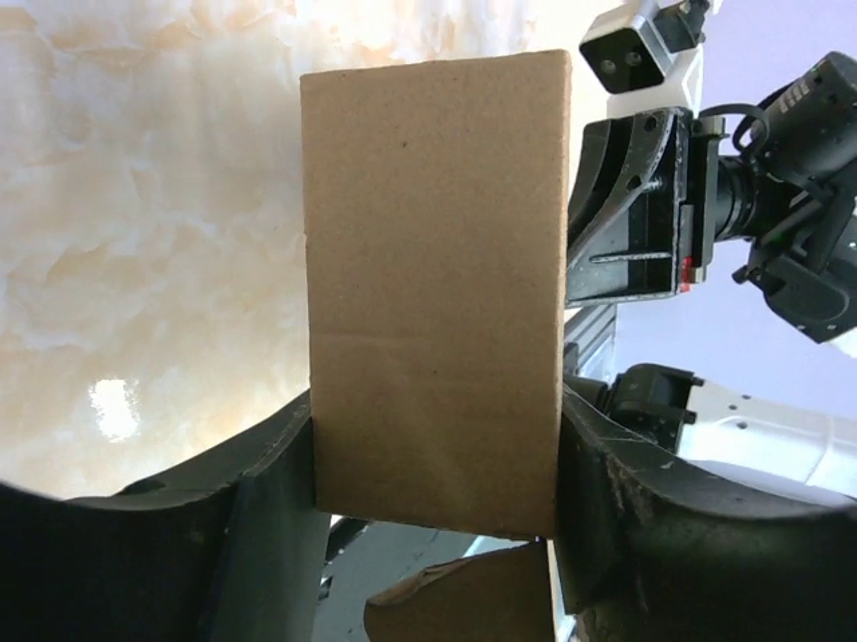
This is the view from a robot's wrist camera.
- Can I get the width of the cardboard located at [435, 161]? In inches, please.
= 2.0
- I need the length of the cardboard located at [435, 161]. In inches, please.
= 3.7
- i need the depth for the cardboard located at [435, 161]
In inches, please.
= 3.9
